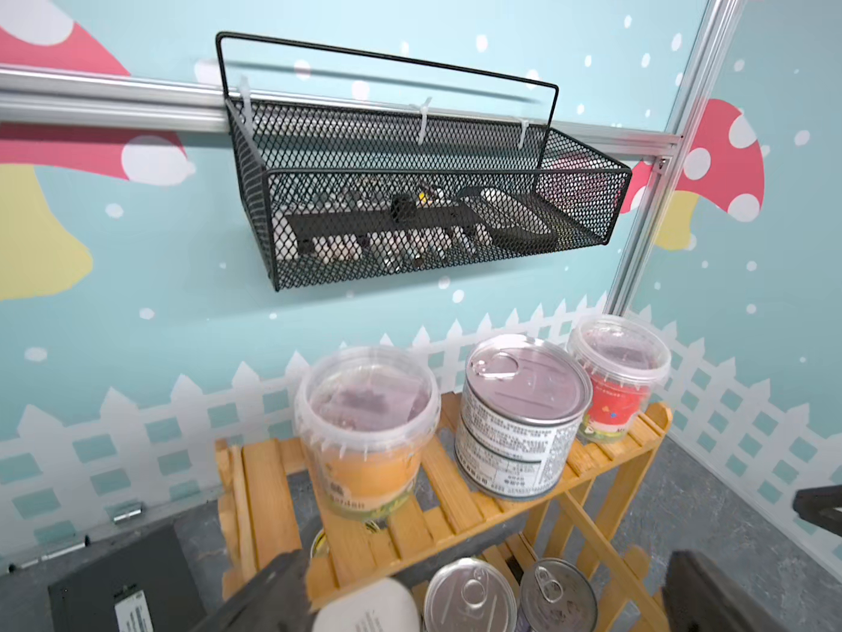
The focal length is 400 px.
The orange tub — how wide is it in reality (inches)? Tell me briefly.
It measures about 2.5 inches.
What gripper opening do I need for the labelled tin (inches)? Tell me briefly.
Looks like 2.6 inches.
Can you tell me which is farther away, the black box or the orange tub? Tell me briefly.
That's the black box.
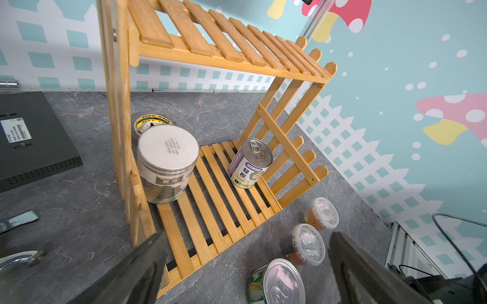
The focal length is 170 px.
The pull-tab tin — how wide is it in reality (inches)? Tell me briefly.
It measures about 2.7 inches.
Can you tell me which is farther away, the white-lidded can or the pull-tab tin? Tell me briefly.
That's the pull-tab tin.
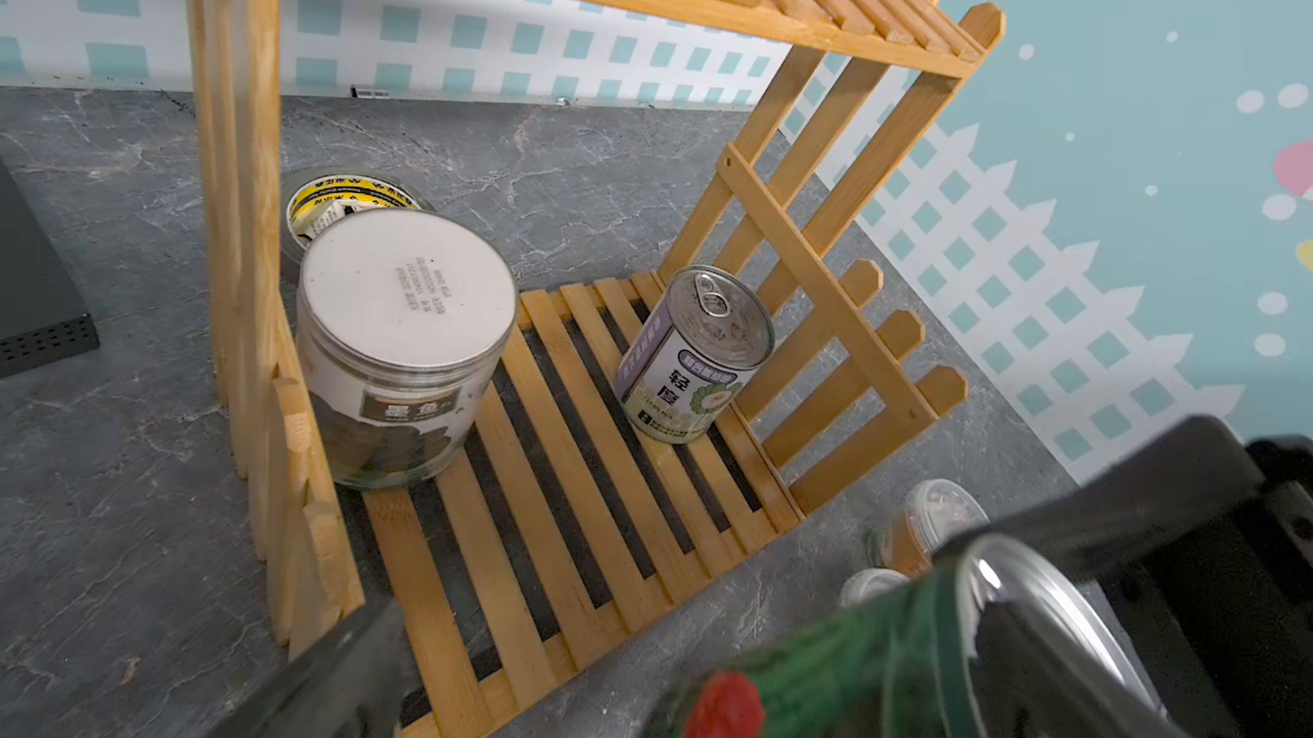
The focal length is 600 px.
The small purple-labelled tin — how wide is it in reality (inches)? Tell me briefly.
It measures about 2.7 inches.
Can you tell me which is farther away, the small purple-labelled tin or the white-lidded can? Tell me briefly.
That's the small purple-labelled tin.
